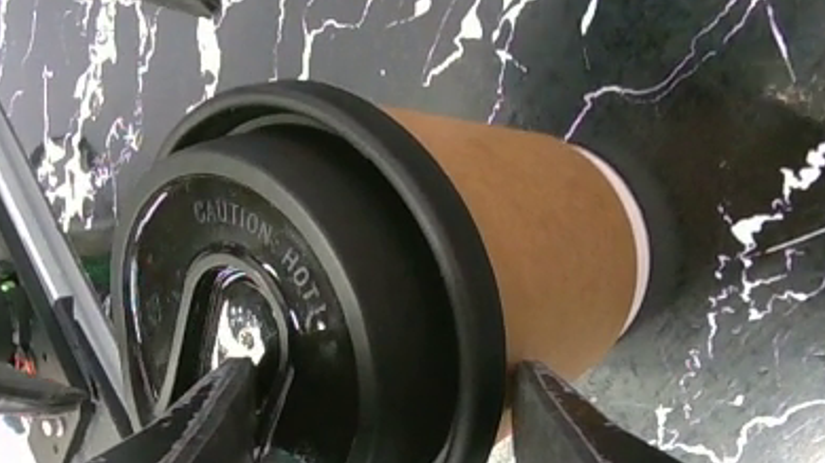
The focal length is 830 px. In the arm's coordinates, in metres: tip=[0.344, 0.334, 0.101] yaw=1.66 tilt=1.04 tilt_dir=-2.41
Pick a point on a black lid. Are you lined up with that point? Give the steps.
Black lid: pixel (295, 237)
Where the gripper would land if lowered vertically: (385, 376)
Error right in the picture ≈ 0.000 m
Error up in the picture ≈ 0.026 m
Picture right, in the arm's axes = (cos(yaw), sin(yaw)) = (cos(1.66), sin(1.66)) = (-0.089, 0.996)
Picture up, in the arm's axes = (-sin(yaw), cos(yaw)) = (-0.996, -0.089)
Move = error right × picture right + error up × picture up = 0.000 × (-0.089, 0.996) + 0.026 × (-0.996, -0.089) = (-0.026, -0.002) m
Target = tip + move = (0.344, 0.334) + (-0.026, -0.002) = (0.318, 0.332) m
Distance to move = √((-0.026)² + (-0.002)²) = 0.026 m
Lined up (within 0.02 m)? 0.026 ≥ 0.02, so no
